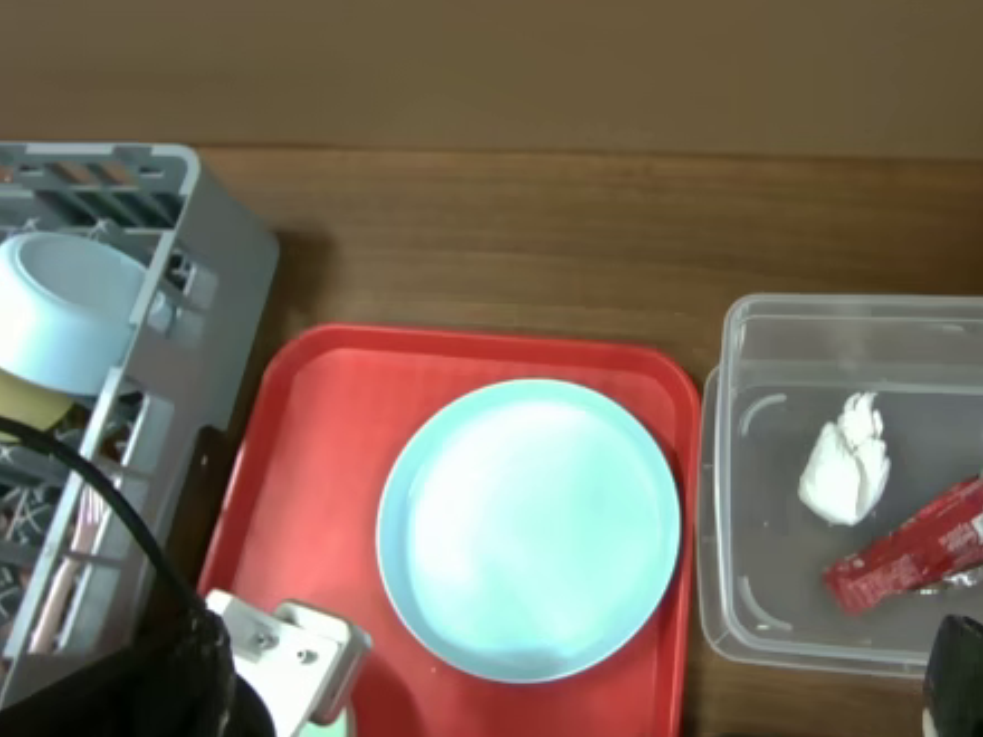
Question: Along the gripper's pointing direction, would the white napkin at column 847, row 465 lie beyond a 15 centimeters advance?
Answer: Yep.

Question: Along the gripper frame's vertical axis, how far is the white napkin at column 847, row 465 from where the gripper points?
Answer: Move 15 centimeters down.

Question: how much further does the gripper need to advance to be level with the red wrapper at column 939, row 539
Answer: 27 centimeters ahead.

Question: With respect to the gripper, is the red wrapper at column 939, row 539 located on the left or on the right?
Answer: Right!

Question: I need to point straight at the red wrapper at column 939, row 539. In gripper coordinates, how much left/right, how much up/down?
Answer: You'd move 20 centimeters to the right and 18 centimeters down.

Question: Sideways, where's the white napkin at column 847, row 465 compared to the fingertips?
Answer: Close to 15 centimeters to the right.

